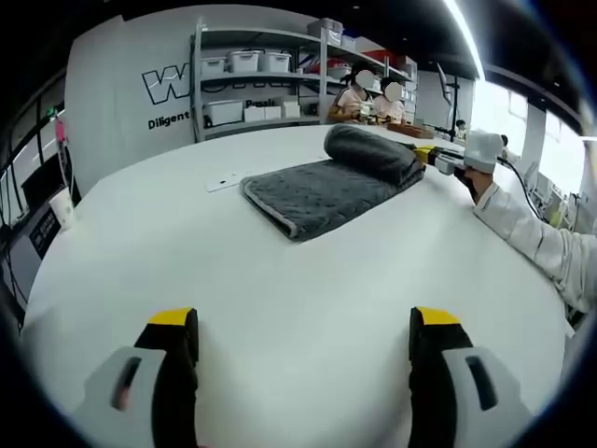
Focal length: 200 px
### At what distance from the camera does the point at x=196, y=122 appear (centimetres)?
roughly 189 centimetres

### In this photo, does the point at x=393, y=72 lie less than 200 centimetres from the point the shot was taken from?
no

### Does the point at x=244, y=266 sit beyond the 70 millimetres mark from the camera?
yes

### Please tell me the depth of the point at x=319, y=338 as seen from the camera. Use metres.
roughly 0.11 metres

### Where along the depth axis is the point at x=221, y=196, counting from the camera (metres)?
roughly 0.28 metres

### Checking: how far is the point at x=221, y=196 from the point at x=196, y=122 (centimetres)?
roughly 229 centimetres

